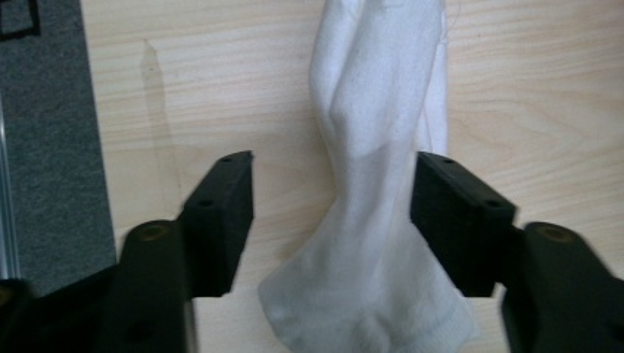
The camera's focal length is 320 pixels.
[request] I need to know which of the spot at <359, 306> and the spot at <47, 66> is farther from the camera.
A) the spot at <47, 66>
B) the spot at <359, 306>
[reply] A
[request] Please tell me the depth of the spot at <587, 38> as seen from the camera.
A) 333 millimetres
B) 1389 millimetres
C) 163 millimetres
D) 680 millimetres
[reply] C
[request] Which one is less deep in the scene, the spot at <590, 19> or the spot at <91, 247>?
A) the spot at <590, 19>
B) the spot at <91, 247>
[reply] A
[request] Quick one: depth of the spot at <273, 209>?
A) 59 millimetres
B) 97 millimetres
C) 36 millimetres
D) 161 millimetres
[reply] D
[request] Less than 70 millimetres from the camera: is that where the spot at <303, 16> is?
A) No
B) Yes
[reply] A
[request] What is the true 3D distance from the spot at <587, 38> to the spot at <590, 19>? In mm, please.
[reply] 10 millimetres.
